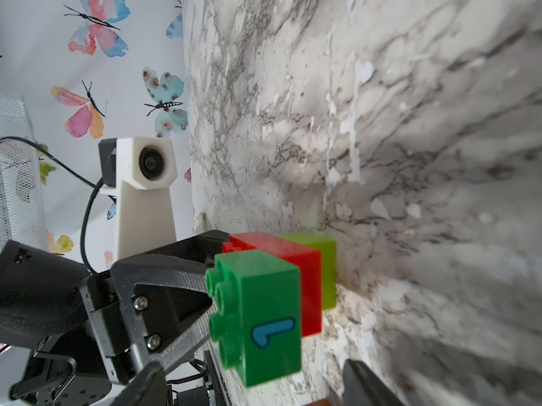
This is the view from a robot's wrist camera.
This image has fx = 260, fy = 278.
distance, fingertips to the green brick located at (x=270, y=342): 1.1 in
